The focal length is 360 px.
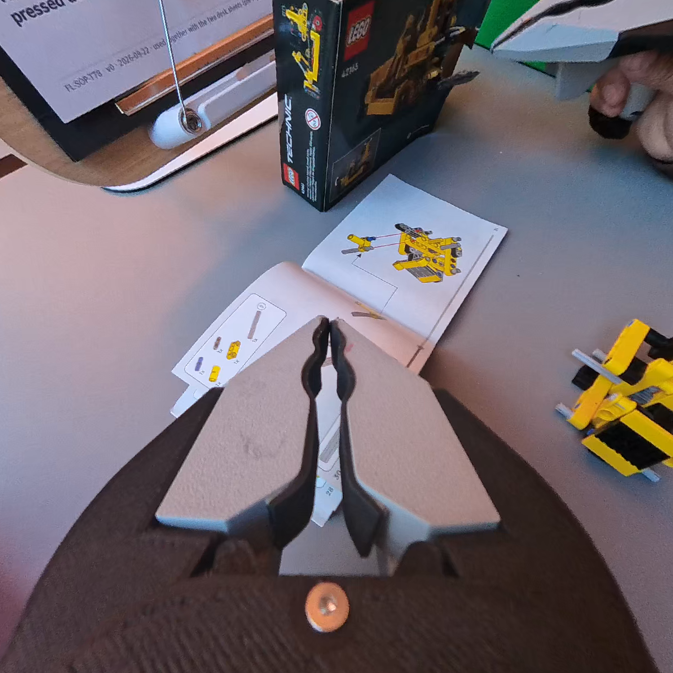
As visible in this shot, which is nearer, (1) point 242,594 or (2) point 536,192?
(1) point 242,594

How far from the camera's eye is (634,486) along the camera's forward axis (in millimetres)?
188

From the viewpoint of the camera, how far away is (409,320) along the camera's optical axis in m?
0.226

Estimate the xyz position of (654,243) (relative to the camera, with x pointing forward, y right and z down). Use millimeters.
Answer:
(277, 237, -67)

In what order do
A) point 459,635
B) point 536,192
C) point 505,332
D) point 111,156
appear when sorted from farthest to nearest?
point 536,192 > point 505,332 > point 111,156 > point 459,635

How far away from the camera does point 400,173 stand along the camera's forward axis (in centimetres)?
30.0

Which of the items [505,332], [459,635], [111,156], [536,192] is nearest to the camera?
[459,635]

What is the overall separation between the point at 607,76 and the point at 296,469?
346 millimetres

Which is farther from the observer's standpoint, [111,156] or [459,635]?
[111,156]

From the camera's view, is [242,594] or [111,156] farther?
[111,156]

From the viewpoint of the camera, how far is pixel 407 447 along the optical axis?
0.078 metres

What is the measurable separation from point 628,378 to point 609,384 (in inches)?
0.88

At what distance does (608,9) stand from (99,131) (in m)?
0.284

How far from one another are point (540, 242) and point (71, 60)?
0.293 meters

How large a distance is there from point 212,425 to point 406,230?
0.728ft

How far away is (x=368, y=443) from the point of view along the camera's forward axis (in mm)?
79

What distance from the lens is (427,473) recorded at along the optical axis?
0.072m

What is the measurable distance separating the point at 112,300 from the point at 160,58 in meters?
0.135

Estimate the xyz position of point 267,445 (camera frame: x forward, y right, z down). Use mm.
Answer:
(77, -15, 24)

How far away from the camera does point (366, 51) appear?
7.89 inches

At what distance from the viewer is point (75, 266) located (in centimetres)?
23.6

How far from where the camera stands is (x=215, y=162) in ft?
0.965

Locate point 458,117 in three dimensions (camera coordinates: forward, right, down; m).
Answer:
(0.343, 0.111, -0.197)
